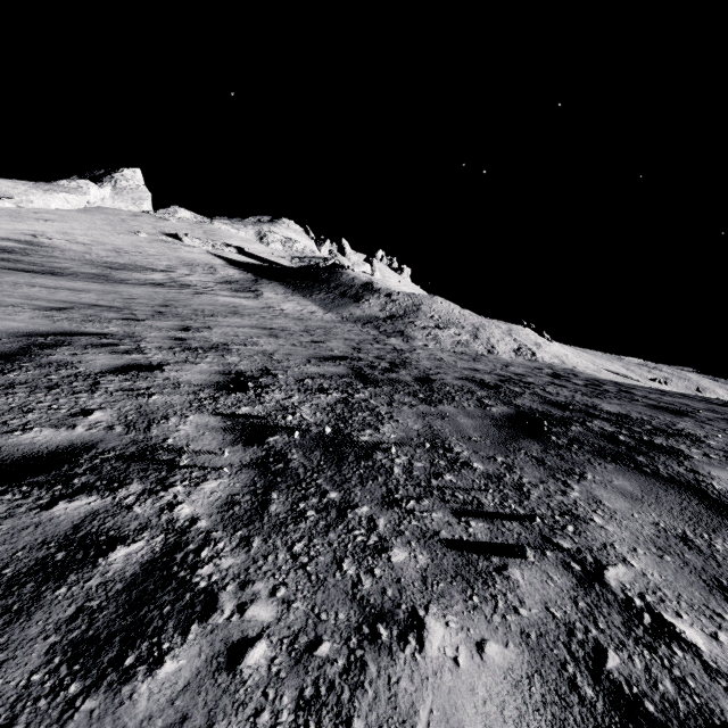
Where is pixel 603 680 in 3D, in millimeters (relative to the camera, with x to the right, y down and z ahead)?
(712, 942, 1082)

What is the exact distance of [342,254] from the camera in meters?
36.0

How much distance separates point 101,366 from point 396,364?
531 cm

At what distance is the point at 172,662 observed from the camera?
0.97 metres

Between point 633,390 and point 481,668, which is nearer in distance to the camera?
point 481,668

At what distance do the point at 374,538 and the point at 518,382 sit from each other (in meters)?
6.58

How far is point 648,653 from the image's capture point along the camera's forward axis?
120cm

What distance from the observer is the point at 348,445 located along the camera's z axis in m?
2.71

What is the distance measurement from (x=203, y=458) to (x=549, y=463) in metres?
2.42

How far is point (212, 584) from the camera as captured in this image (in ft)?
4.11

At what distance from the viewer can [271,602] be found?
1200mm

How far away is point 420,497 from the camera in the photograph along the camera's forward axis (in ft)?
6.59

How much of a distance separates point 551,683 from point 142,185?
5704cm

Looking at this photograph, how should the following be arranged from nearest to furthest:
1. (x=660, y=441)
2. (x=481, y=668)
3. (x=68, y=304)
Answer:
1. (x=481, y=668)
2. (x=660, y=441)
3. (x=68, y=304)

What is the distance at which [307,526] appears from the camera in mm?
1644

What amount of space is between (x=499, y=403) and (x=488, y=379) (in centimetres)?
251

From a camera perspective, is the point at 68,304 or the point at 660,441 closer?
the point at 660,441

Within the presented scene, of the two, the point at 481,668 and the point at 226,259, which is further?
the point at 226,259

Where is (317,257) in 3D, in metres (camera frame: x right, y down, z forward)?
(-6.13, -14.16, 48.47)

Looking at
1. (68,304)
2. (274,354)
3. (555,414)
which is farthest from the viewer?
(68,304)

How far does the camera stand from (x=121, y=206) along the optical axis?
41219 mm

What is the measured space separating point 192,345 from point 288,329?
5.74 metres

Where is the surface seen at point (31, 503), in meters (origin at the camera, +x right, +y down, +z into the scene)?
(-1.38, 0.58, 1.51)
